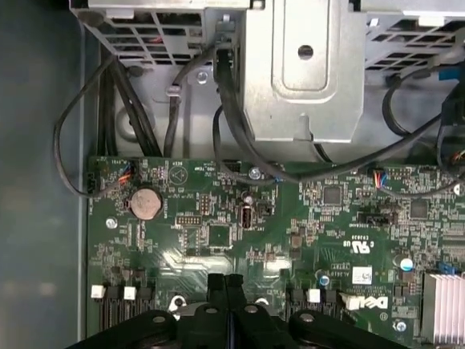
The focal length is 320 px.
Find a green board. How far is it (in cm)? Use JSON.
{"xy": [335, 228], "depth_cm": 21.0}
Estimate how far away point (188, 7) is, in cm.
13.0
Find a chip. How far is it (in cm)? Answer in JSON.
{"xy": [332, 196], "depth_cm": 21.0}
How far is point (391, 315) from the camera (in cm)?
21.1
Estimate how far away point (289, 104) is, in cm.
12.7
